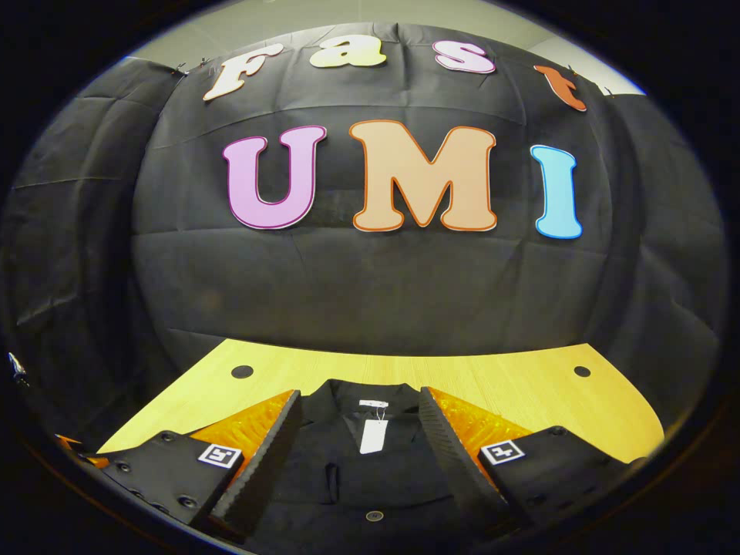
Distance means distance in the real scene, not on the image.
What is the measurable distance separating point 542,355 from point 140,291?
140.5 centimetres

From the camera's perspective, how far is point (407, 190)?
0.57 meters

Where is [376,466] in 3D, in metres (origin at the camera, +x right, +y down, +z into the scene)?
(0.016, 0.314, 0.275)

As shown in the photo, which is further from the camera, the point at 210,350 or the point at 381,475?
the point at 210,350

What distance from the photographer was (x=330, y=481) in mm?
242

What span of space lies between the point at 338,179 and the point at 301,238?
0.19 metres

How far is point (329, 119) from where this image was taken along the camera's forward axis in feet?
1.73

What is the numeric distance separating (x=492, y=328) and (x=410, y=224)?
397 millimetres

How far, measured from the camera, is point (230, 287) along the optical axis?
25.60 inches

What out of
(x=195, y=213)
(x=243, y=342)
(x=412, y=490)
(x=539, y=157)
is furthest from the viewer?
(x=243, y=342)

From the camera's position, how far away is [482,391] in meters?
0.46

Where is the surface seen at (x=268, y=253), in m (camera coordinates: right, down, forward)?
(-0.261, -0.077, 0.624)

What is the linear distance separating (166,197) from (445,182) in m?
0.82

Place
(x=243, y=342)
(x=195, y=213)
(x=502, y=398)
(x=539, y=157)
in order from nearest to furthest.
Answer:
(x=502, y=398) → (x=539, y=157) → (x=195, y=213) → (x=243, y=342)

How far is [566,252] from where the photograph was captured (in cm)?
56.1

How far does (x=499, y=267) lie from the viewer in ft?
1.99

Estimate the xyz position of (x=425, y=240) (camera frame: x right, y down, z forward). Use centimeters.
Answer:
(13.5, -10.4, 60.7)

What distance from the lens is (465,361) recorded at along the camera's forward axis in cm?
60.5

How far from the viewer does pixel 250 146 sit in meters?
0.54

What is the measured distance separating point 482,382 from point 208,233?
833 mm

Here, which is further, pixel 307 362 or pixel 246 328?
pixel 246 328

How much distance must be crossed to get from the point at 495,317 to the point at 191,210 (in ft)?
3.06

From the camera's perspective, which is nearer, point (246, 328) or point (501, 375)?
point (501, 375)
